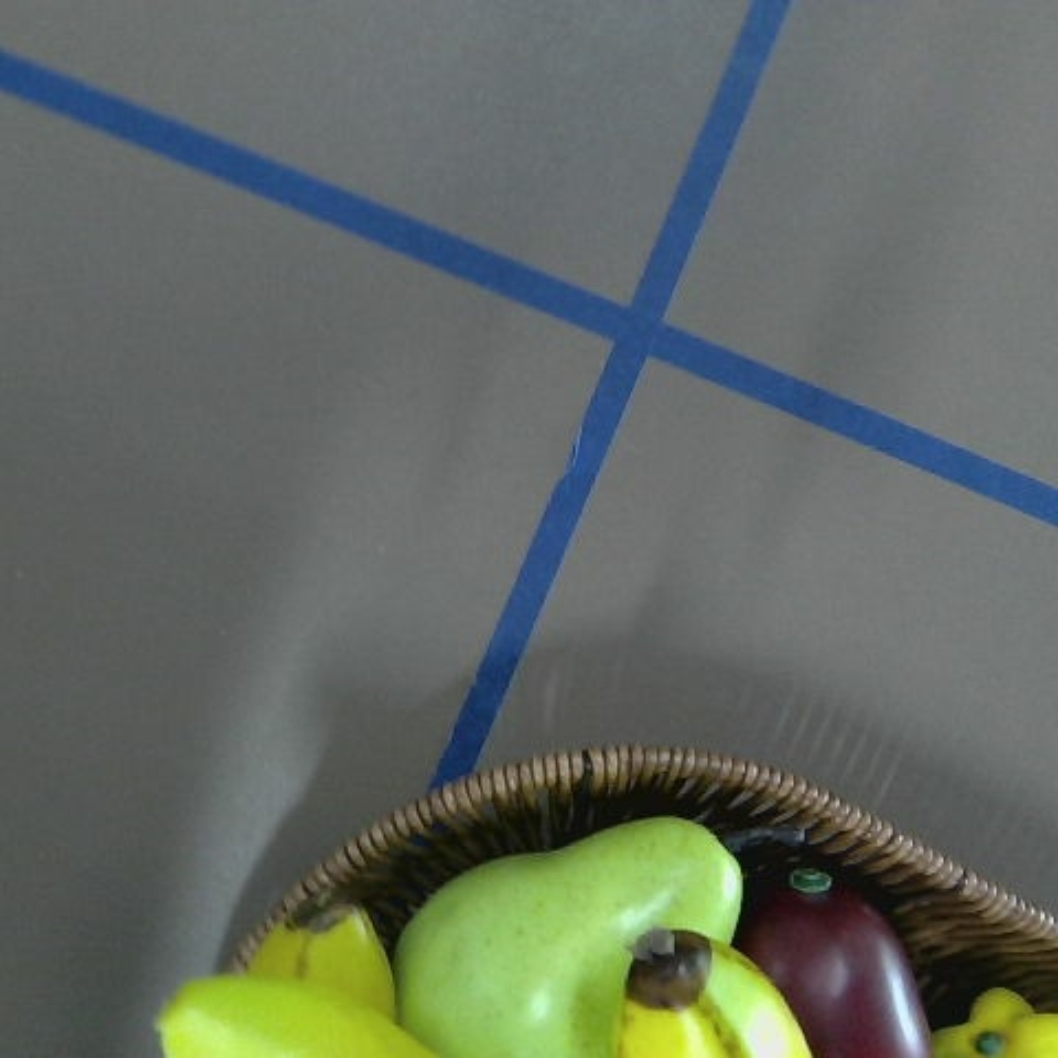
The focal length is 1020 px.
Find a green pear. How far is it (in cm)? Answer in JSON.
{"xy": [516, 957], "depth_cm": 22.6}
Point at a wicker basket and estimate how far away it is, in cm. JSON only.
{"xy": [970, 937], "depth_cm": 28.0}
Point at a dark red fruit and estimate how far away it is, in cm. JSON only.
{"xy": [829, 948], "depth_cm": 25.0}
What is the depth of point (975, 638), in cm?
30.2
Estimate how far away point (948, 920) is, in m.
0.275
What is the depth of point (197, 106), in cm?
26.9
